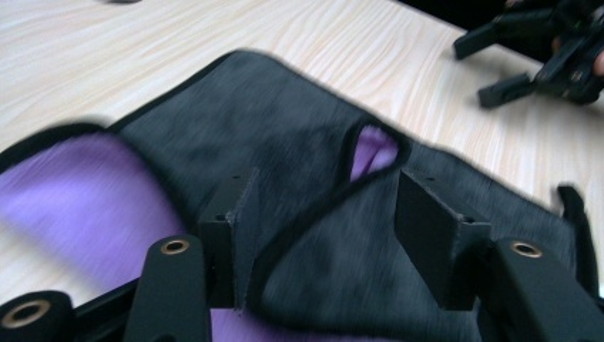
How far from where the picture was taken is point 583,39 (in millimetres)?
253

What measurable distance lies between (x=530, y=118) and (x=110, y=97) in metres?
0.366

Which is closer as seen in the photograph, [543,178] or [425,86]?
[543,178]

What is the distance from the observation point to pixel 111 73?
0.233m

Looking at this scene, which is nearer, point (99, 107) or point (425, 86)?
point (99, 107)

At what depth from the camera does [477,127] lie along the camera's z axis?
274 millimetres

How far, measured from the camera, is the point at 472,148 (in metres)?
0.254

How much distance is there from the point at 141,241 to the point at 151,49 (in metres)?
0.177

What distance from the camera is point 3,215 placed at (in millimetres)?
155

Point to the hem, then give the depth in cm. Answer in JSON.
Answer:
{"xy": [275, 241], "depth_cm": 16.6}

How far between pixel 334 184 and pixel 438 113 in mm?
142

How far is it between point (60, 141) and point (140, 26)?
150mm

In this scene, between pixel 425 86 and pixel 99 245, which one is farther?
pixel 425 86

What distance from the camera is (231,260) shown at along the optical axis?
0.072 meters

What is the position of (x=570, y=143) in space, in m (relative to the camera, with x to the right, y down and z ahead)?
(0.249, -0.026, 0.284)

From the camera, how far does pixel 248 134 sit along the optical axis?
0.210 meters

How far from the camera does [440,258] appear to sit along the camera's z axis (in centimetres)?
7.6

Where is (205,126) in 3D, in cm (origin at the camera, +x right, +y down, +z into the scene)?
(-6.5, -3.1, 20.9)
